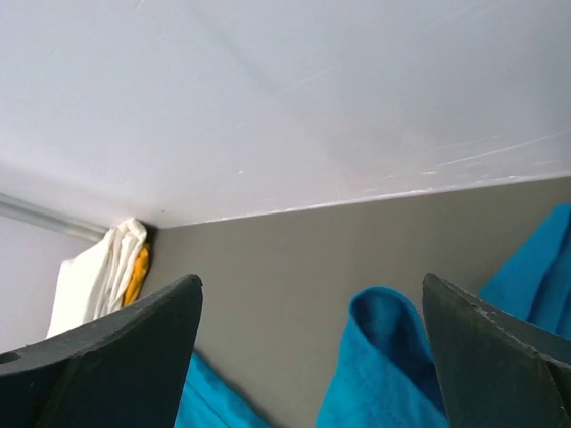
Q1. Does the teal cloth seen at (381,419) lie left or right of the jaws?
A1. Right

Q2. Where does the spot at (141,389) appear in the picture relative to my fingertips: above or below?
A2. Below

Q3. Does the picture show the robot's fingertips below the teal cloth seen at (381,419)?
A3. No

